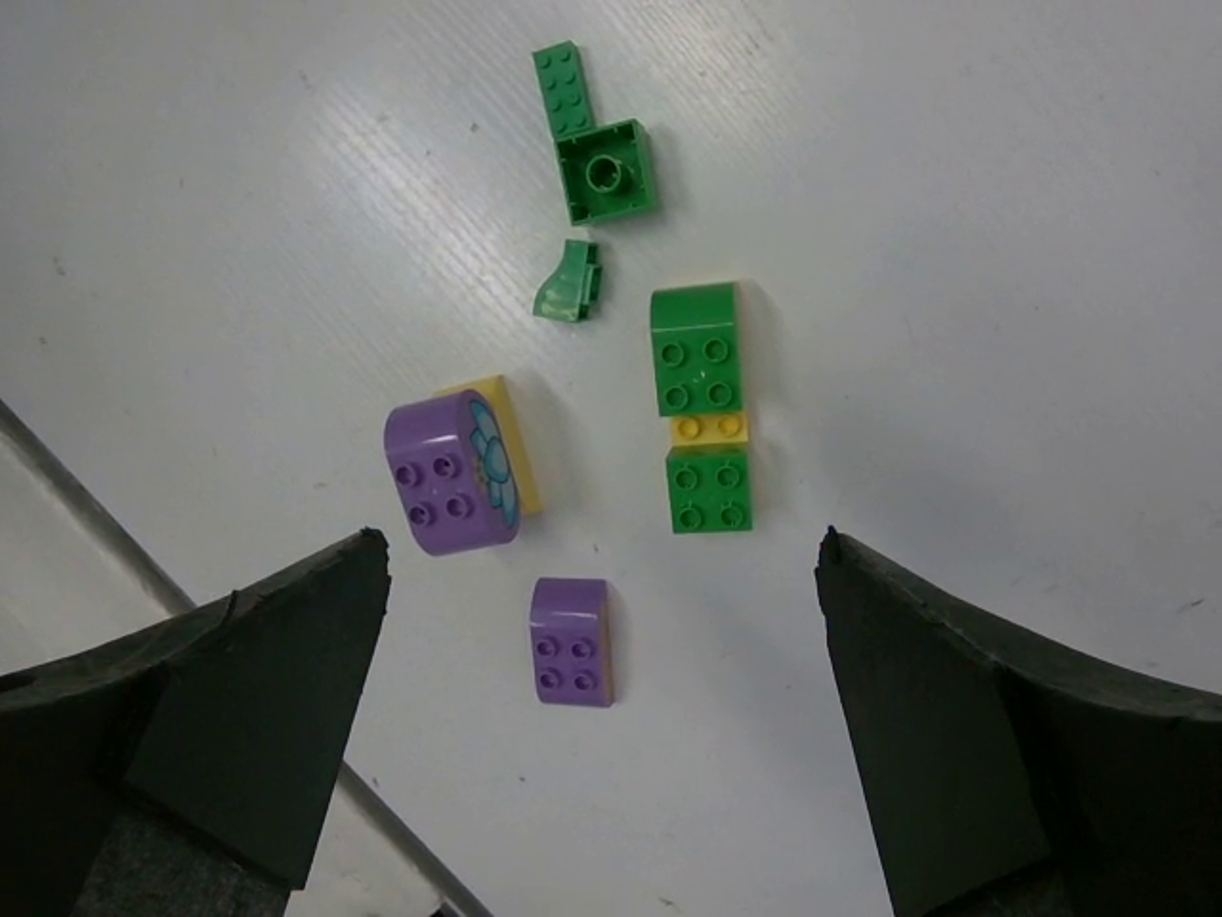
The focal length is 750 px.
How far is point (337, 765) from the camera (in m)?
0.126
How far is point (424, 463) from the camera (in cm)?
28.1
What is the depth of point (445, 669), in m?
0.373
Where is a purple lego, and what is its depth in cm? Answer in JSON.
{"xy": [447, 457], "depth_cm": 27.6}
